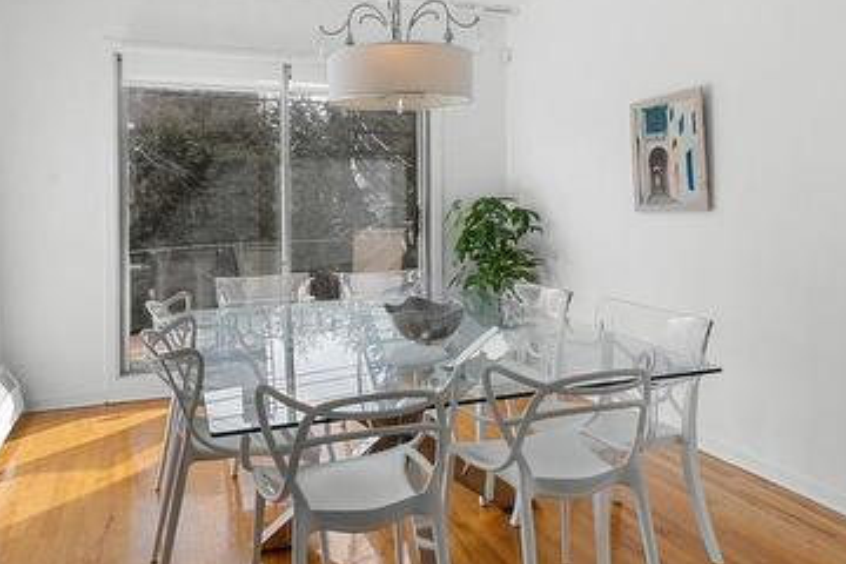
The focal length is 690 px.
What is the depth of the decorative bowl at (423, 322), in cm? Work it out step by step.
Opposite edges: (384, 305), (462, 320)
Physical size ≈ 30.9 cm
Apparent size = √((462 - 384)² + (320 - 305)²) = 79 px
Depth = focal length × physical size / apparent size = 690 × 30.9 / 79 = 269.9 cm
